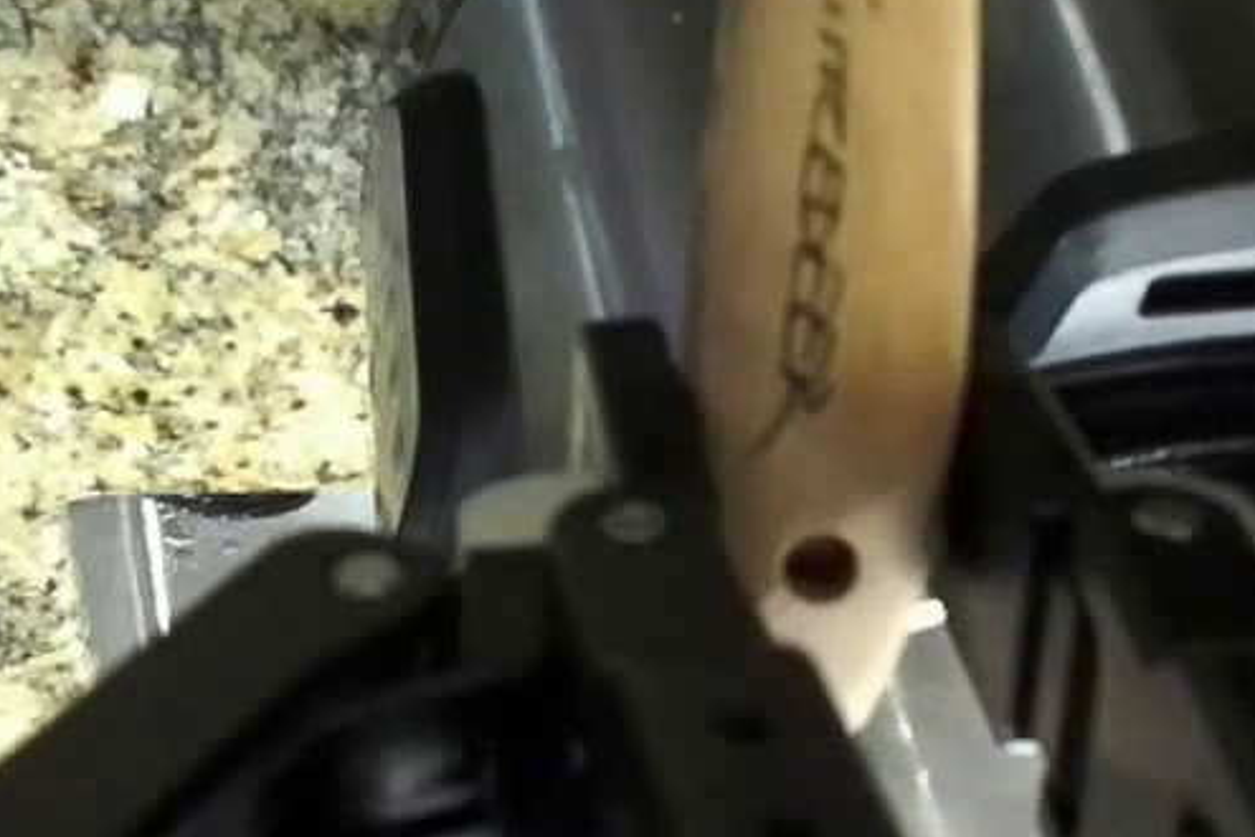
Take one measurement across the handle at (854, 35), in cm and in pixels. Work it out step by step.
Physical size ≈ 2.1 cm
Edge pixels: (723, 26), (981, 45)
Size in the image = sqrt((981 - 723)^2 + (45 - 26)^2) = 259 px
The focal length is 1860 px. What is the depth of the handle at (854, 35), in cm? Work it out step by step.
Depth = focal length * physical size / size in the image = 1860 * 2.1 / 259 = 15.1 cm
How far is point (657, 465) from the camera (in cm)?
13.9
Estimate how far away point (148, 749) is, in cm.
10.3
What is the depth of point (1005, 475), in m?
0.142
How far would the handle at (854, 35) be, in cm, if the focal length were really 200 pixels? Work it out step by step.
Depth = focal length * physical size / size in the image = 200 * 2.1 / 259 = 1.6 cm
